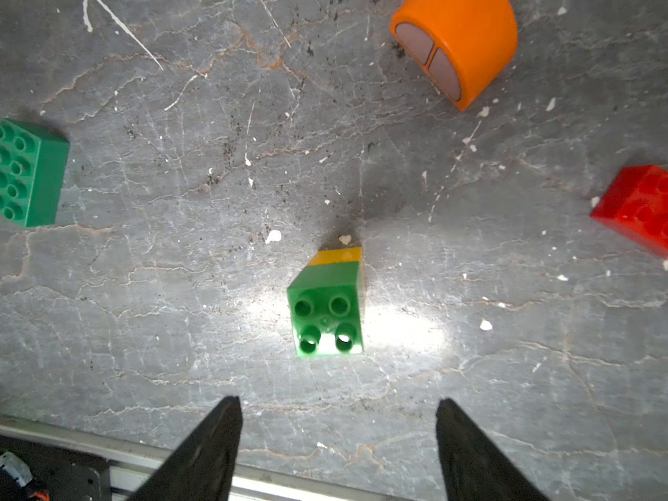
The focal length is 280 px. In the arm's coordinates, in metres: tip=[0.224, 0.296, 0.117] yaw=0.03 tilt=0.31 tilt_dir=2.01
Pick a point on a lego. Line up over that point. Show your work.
Lego: pixel (29, 153)
Going straight down, the gripper lands at: (352, 359)
Offset right in the image: about -0.227 m
Offset up in the image: about 0.092 m
Image right, in the arm's axes = (cos(yaw), sin(yaw)) = (cos(0.03), sin(0.03)) = (1.000, 0.030)
Image up, in the arm's axes = (-sin(yaw), cos(yaw)) = (-0.030, 1.000)
Move = offset right * image right + offset up * image up = -0.227 * (1.000, 0.030) + 0.092 * (-0.030, 1.000) = (-0.230, 0.085) m
Goal = tip + move = (0.224, 0.296) + (-0.230, 0.085) = (-0.006, 0.381) m
Length of the move = sqrt((-0.230)^2 + 0.085^2) = 0.245 m
Lined up already (within 0.02 m)? 0.245 >= 0.02, so no
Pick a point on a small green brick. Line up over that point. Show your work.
Small green brick: pixel (324, 293)
Going straight down, the gripper lands at: (352, 359)
Offset right in the image: about -0.013 m
Offset up in the image: about 0.027 m
Image right, in the arm's axes = (cos(yaw), sin(yaw)) = (cos(0.03), sin(0.03)) = (1.000, 0.030)
Image up, in the arm's axes = (-sin(yaw), cos(yaw)) = (-0.030, 1.000)
Move = offset right * image right + offset up * image up = -0.013 * (1.000, 0.030) + 0.027 * (-0.030, 1.000) = (-0.014, 0.027) m
Goal = tip + move = (0.224, 0.296) + (-0.014, 0.027) = (0.210, 0.323) m
Length of the move = sqrt((-0.014)^2 + 0.027^2) = 0.030 m
Lined up already (within 0.02 m)? 0.030 >= 0.02, so no
